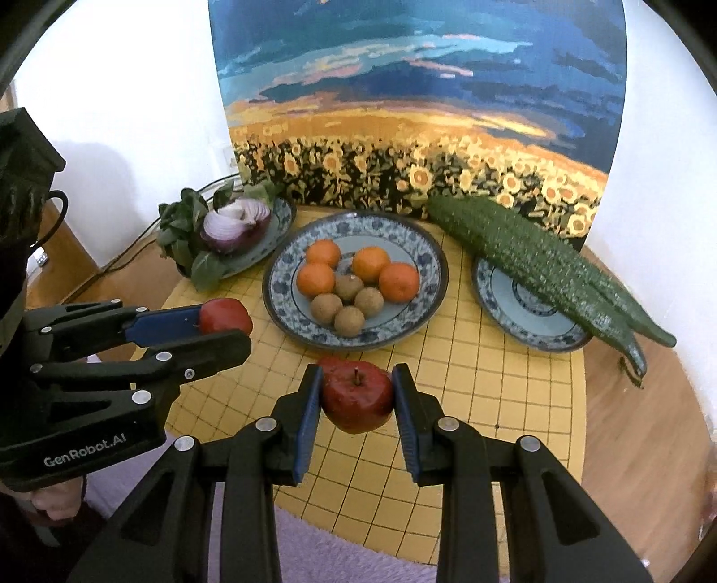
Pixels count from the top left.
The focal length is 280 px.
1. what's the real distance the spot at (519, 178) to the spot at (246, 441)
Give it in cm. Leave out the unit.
31.9
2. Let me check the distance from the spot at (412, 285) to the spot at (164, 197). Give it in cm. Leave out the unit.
46.1
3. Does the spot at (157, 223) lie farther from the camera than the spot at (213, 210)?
Yes
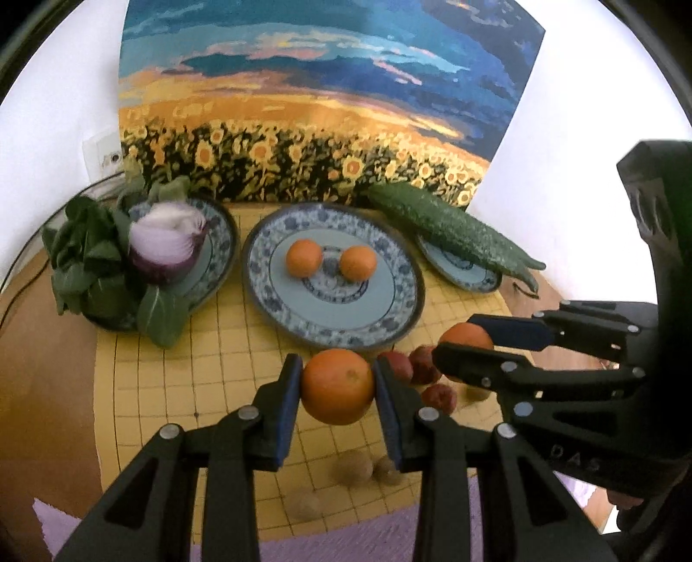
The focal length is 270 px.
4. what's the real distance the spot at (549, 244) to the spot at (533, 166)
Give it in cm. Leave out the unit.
15.0
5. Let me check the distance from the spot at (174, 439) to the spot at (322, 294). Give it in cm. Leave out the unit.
18.5
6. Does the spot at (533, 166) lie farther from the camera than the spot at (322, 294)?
Yes
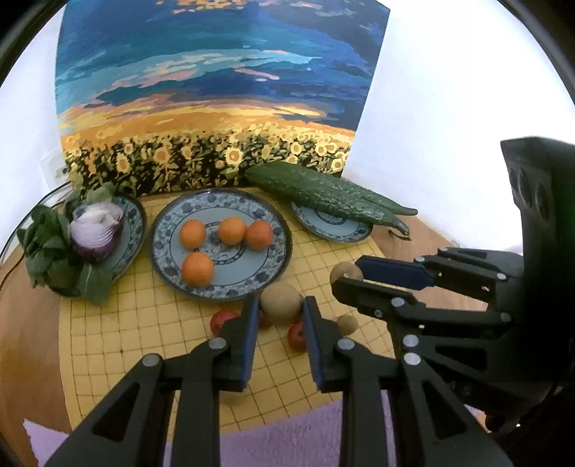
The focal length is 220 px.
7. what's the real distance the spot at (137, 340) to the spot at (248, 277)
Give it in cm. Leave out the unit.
14.2
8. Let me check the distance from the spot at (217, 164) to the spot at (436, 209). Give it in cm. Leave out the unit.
45.8
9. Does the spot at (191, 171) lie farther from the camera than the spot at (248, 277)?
Yes
